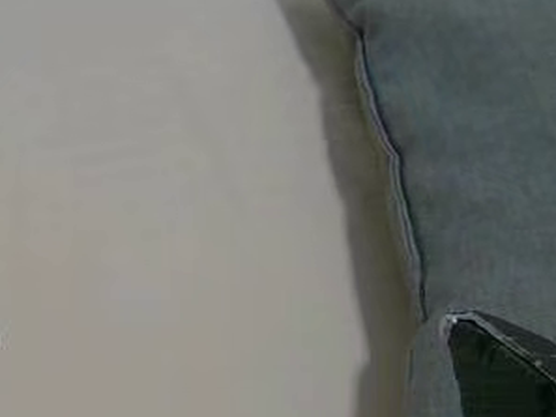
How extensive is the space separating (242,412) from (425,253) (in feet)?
0.356

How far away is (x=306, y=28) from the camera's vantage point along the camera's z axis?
0.554m

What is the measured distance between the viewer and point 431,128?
378 mm

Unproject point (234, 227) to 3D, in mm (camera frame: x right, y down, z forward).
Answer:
(-25, 10, 419)

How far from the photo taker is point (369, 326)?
1.266 feet

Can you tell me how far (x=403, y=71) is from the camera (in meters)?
0.412

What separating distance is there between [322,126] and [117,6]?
0.186 m

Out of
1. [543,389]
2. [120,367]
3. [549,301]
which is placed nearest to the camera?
[543,389]

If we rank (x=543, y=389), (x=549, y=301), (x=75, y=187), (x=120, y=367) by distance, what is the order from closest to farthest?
(x=543, y=389) → (x=549, y=301) → (x=120, y=367) → (x=75, y=187)

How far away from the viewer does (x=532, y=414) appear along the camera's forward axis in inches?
3.56

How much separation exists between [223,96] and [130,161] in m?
0.083

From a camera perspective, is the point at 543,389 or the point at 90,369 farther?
the point at 90,369

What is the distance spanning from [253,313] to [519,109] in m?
0.157

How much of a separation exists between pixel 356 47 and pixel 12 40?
0.773ft

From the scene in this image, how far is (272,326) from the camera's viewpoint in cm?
37.8

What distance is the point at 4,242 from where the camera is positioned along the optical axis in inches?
15.54

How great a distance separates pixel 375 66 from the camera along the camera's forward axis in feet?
1.424

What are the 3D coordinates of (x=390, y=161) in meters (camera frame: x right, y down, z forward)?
(0.054, -0.023, 0.393)

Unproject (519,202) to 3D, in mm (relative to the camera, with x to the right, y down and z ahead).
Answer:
(99, -2, 336)

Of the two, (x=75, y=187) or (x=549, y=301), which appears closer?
(x=549, y=301)

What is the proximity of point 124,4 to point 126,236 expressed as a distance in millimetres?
224

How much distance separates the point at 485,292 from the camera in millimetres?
311
